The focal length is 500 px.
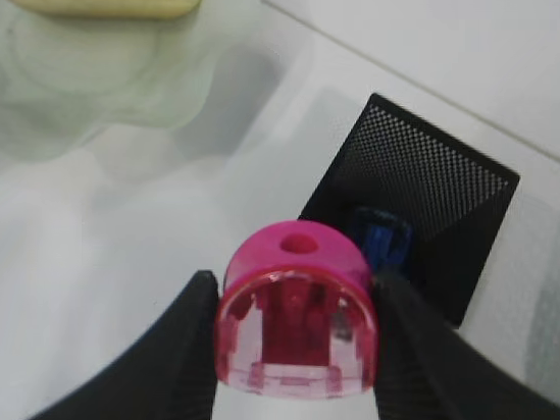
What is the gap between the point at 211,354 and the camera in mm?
105

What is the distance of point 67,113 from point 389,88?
0.689 ft

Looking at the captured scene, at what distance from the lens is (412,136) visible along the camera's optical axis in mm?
217

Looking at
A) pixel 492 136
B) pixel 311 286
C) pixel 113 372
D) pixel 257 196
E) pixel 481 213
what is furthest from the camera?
pixel 492 136

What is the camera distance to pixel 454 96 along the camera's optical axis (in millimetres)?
347

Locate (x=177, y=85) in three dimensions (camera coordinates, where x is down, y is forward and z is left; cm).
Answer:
(-7.5, 30.0, 6.1)

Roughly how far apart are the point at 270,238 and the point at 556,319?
259 mm

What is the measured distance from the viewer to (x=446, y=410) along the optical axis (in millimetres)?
67

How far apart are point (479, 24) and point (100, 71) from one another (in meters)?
0.275

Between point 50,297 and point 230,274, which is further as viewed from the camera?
point 50,297

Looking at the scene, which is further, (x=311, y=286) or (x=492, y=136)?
(x=492, y=136)

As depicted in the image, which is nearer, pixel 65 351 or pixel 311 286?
pixel 311 286

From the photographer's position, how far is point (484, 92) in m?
0.350

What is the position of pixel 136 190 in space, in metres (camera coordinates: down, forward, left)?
(-0.012, 0.301, 0.085)

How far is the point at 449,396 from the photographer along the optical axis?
0.230 feet

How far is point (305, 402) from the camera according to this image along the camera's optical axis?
27.1 cm

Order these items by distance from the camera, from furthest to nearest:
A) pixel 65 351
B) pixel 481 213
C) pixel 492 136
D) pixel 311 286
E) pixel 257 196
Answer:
pixel 492 136 → pixel 257 196 → pixel 65 351 → pixel 481 213 → pixel 311 286

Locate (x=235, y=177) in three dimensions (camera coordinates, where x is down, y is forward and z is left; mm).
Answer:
(-20, 310, 28)

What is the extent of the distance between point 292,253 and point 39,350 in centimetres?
20.9

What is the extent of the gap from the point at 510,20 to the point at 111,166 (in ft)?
1.013

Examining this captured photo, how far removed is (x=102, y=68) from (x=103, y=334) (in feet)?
0.542

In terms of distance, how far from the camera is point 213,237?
0.969ft

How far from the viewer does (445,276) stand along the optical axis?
20.0 cm
